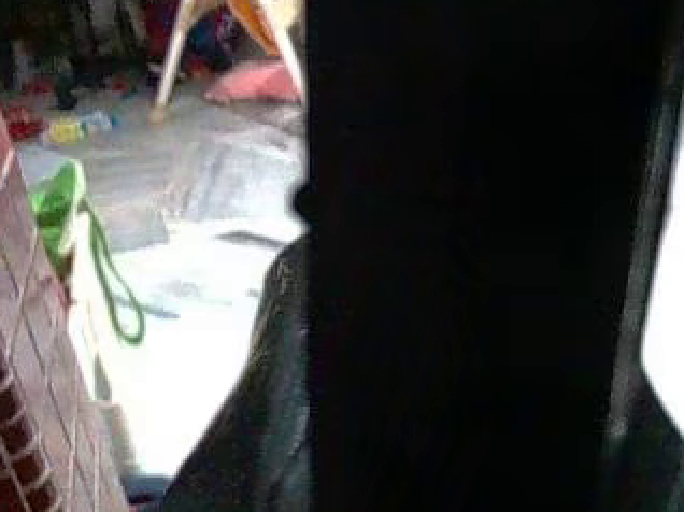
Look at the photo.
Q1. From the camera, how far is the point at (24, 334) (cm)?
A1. 45.0

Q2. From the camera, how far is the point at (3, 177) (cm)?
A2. 47.9

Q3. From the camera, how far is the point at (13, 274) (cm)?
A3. 45.1

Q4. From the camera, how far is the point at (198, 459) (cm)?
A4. 7.6

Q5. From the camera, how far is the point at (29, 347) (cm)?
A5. 44.8

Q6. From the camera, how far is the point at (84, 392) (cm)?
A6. 58.4

